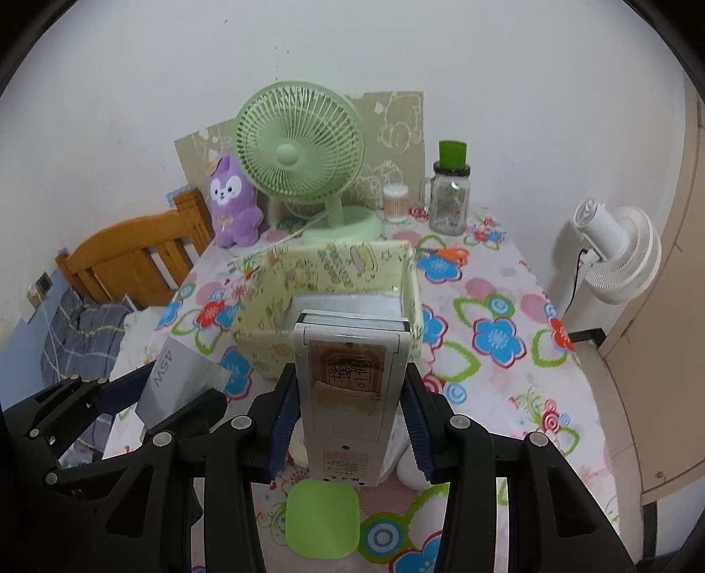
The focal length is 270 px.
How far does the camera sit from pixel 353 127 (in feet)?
1.07

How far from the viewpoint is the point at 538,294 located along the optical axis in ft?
1.23

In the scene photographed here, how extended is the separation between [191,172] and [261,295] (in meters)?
0.50

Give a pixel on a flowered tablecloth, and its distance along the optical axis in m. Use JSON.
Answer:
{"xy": [498, 335], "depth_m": 0.335}

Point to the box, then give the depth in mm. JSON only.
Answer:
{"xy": [260, 300], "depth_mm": 328}

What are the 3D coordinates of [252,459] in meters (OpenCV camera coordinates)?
(-0.028, 0.045, 0.064)

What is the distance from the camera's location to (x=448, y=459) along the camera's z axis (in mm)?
64

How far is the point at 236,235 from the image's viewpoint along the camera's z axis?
567 mm

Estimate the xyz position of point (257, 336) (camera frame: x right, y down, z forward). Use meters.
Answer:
(-0.092, 0.035, 0.259)

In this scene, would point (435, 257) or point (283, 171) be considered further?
point (435, 257)

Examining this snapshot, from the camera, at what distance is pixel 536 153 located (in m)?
0.48

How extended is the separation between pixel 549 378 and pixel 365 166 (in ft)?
1.81

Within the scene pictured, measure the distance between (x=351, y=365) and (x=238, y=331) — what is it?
0.20m

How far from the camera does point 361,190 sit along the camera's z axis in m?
0.61

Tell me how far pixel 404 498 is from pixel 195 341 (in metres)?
0.38

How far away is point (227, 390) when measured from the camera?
12.86 inches

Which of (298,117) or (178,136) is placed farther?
(178,136)

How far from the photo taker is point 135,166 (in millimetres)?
517

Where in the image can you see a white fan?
(617, 251)

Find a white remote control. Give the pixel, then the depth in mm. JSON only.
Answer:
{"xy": [348, 397], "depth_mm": 108}

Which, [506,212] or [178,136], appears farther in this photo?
[506,212]
